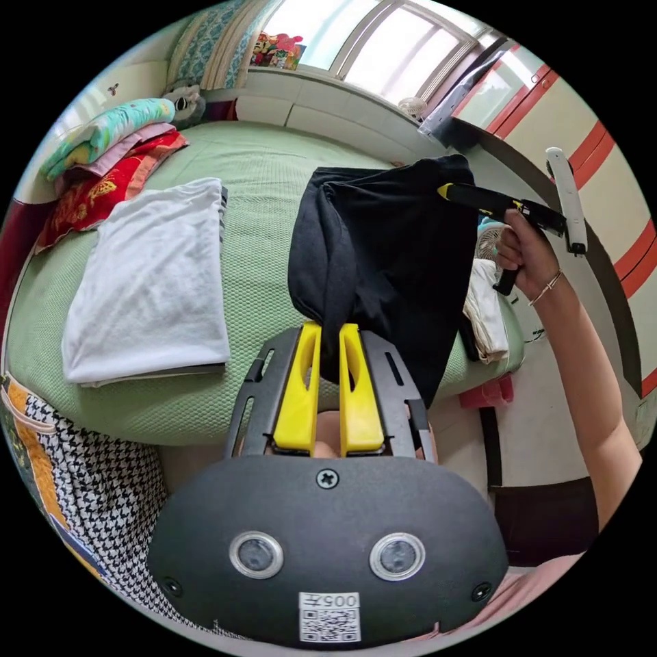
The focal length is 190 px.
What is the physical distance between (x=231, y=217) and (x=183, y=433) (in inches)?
16.97

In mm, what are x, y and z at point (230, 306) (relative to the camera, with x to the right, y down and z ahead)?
(-169, -44, 293)

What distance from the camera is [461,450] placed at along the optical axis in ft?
3.11

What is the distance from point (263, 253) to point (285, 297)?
0.342ft

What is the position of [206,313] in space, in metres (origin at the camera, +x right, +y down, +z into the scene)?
(-0.179, -0.028, 0.239)

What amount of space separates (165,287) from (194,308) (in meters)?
0.06

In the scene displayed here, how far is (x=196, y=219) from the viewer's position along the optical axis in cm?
25.6

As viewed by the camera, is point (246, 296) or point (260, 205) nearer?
point (246, 296)

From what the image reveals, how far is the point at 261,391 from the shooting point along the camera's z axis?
0.08 m

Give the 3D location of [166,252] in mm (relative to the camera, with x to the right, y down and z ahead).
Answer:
(-261, -126, 220)

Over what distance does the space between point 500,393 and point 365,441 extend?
1.23 m

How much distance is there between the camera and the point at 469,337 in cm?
45.2

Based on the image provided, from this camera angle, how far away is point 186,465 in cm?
48.1

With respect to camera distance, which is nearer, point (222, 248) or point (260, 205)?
point (222, 248)

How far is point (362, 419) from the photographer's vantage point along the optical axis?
0.231 ft

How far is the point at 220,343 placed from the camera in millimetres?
245

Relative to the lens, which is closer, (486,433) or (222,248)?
(222,248)

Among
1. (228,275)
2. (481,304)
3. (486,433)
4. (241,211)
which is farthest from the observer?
(486,433)

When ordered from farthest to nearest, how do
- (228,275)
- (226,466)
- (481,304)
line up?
(481,304) > (228,275) > (226,466)

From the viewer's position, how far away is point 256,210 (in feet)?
1.27

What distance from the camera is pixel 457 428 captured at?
1.00m

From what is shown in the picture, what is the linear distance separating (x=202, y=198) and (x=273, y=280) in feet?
0.74

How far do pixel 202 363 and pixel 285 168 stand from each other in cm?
69.3
